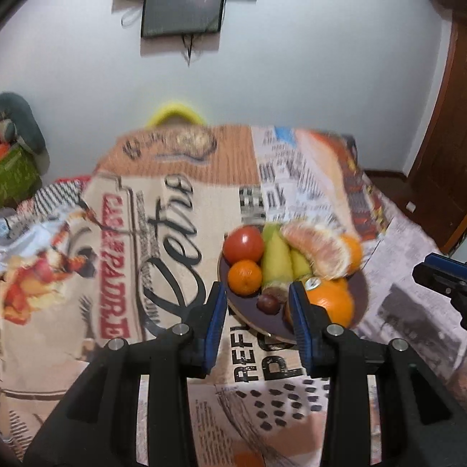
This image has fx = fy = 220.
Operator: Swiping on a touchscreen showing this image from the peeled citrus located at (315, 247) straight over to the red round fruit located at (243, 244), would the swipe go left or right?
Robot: Left
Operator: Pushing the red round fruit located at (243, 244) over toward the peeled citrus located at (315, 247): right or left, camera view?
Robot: Right
